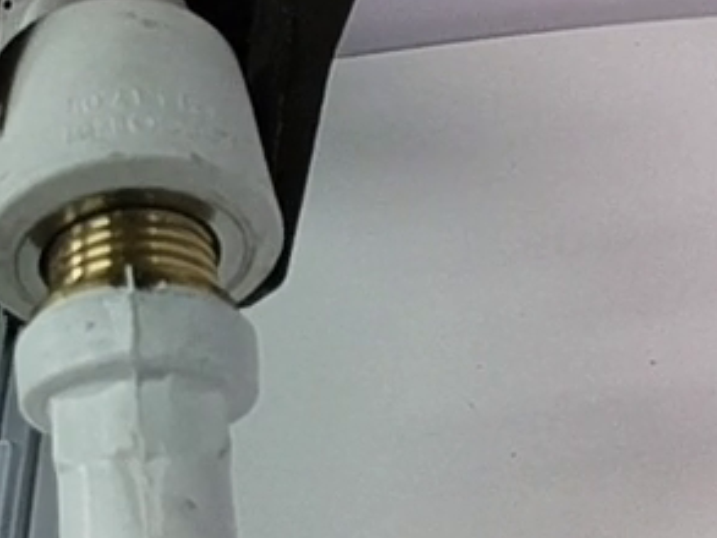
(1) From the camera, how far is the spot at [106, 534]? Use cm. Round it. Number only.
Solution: 7
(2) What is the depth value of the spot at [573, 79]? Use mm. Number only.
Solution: 675
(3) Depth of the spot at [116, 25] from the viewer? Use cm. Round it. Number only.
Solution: 10
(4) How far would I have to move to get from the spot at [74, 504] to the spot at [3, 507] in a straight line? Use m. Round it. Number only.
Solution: 0.44
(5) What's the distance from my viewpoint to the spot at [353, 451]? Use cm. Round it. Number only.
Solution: 48
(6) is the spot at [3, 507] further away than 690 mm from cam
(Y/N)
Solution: N
